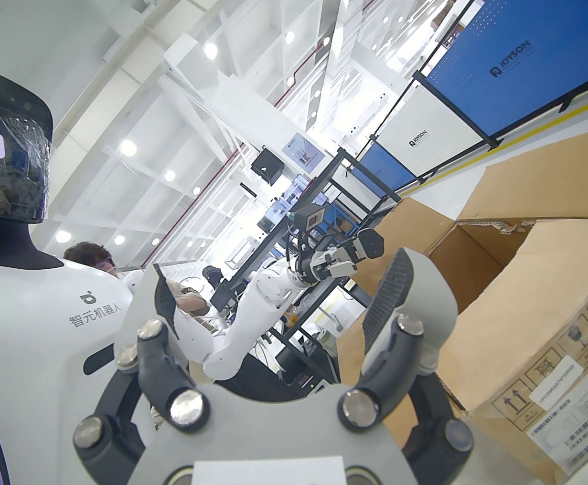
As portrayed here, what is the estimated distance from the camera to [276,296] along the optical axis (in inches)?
20.78

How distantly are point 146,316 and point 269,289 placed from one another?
1.470ft

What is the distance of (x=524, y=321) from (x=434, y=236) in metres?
0.30

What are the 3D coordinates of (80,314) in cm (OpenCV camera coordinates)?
(-26.4, 9.0, 27.0)

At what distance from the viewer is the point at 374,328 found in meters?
0.09

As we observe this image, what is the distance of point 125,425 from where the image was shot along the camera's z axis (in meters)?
0.06

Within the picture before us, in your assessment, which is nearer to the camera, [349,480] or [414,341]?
[349,480]

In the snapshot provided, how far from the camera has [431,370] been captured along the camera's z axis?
0.07 m

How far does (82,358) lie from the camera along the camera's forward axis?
10.33 inches

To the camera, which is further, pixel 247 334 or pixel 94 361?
pixel 247 334

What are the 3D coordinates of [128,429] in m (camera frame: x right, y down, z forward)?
(-0.048, 0.054, 0.063)

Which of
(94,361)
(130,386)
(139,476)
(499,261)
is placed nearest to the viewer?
(139,476)

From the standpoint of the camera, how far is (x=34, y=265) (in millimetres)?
268

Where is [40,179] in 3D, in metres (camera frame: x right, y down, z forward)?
(-0.364, -0.089, 0.296)

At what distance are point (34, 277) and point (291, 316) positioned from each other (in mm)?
807

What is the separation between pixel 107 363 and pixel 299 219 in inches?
14.15

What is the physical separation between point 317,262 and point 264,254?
587mm

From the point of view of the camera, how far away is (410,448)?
6.6 centimetres

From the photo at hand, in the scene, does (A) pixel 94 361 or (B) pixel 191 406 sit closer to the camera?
(B) pixel 191 406

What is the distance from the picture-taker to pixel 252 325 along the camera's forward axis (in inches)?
22.34

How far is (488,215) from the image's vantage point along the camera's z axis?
14.84 inches

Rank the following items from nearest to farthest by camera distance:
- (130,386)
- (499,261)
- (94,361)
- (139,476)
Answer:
(139,476) < (130,386) < (94,361) < (499,261)

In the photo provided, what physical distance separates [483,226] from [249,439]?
511mm
